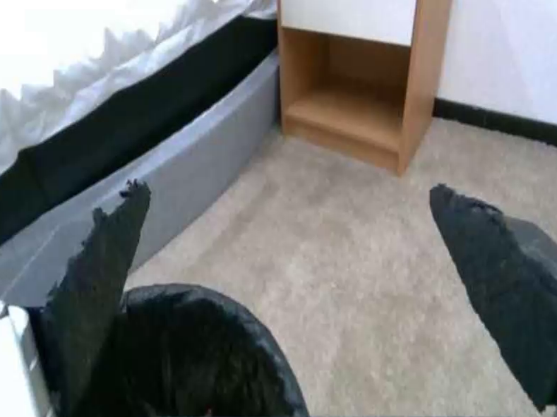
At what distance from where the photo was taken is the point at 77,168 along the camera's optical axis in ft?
2.10

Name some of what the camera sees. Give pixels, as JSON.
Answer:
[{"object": "bin", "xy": [206, 351]}]

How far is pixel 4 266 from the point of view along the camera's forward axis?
57.6cm

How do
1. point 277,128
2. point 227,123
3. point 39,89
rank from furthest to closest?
point 277,128 > point 227,123 > point 39,89

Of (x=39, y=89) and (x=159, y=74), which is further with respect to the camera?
(x=159, y=74)

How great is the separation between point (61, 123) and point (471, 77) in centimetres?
110.1

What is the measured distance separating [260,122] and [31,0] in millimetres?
630

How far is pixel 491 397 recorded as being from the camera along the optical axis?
0.58 metres

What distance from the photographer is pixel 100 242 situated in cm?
9.4

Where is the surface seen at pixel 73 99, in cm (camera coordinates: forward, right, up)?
(57.9, -36.1, 14.4)

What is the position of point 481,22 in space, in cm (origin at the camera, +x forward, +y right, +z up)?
(99.5, 58.2, 40.1)

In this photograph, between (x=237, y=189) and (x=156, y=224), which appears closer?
(x=156, y=224)

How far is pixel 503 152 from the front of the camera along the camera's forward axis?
1003 millimetres

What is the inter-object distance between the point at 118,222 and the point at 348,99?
3.576ft

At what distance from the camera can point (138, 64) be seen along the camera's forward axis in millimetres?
672

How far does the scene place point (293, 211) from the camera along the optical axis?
89.7cm

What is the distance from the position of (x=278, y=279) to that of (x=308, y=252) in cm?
9.4

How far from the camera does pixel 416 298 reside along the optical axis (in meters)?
0.71
